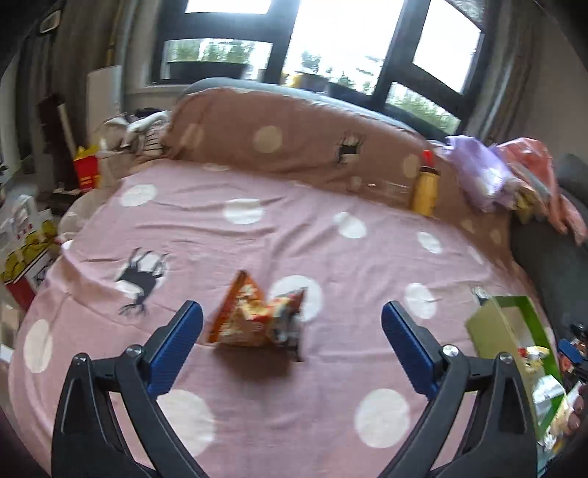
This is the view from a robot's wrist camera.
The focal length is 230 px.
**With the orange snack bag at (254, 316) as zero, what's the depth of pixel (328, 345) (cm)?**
4.2 cm.

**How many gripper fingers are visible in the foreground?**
There are two gripper fingers visible.

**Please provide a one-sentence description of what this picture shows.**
A two-fingered gripper is positioned above a pink fabric surface with pale polka dots and dark spider shapes, on which a shiny packet rests, with windows and assorted household items in the background.

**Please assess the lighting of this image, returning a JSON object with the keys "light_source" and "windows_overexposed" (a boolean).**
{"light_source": "daylight from the windows", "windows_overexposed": true}

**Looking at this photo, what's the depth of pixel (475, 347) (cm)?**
24.2 cm.

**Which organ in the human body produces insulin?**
The pancreas

